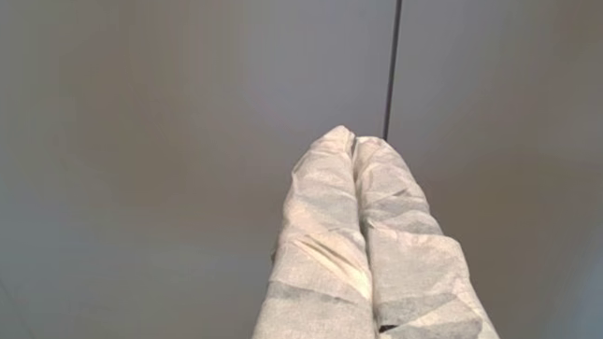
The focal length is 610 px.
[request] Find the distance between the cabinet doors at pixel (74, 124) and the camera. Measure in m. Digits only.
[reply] 0.667
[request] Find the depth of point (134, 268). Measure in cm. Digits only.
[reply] 82.9
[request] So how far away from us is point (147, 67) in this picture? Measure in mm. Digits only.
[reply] 615
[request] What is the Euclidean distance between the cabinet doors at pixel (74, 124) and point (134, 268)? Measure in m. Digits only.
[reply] 0.246
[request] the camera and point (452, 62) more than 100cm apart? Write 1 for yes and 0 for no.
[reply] 0
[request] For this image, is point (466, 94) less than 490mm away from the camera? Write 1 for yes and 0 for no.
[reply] 0
